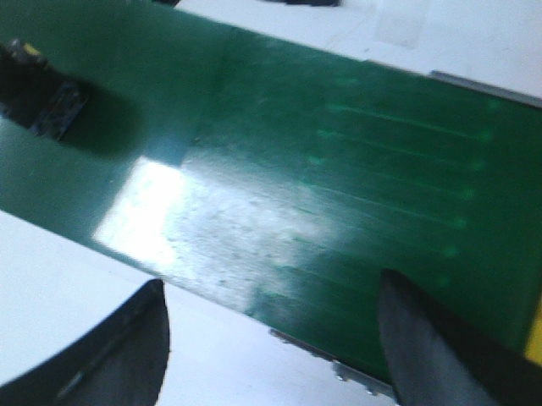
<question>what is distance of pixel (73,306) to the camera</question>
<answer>Somewhere near 299 mm.</answer>
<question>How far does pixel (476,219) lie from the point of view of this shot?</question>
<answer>It's 201 mm away.</answer>
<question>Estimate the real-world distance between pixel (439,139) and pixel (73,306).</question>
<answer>I'd say 265 mm.</answer>
